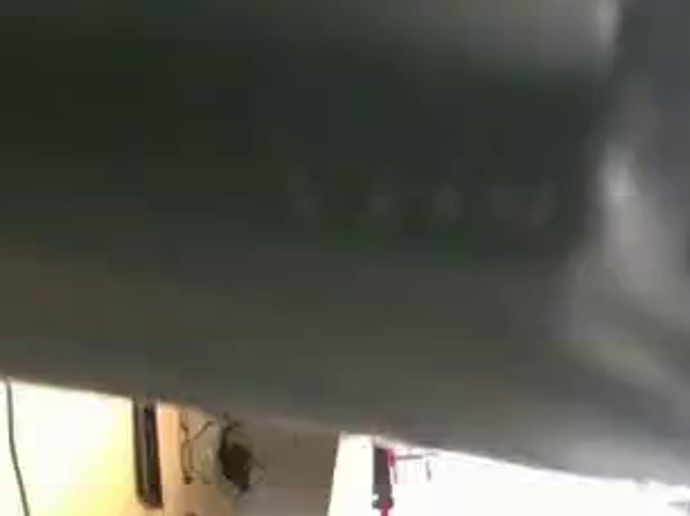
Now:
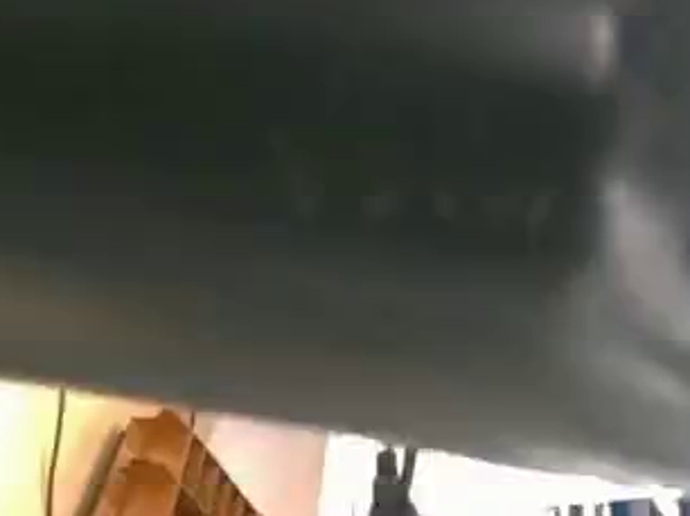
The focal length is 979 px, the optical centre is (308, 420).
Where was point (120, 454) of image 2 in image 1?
out of view
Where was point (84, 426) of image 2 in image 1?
out of view
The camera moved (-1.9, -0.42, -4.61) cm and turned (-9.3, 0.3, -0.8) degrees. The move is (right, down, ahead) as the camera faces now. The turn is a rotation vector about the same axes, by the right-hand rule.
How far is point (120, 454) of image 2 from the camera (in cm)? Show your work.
In image 1: out of view, so can't triangulate
Estimated depth ~ 103.7 cm
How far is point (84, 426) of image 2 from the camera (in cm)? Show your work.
In image 1: out of view, so can't triangulate
Estimated depth ~ 97.3 cm
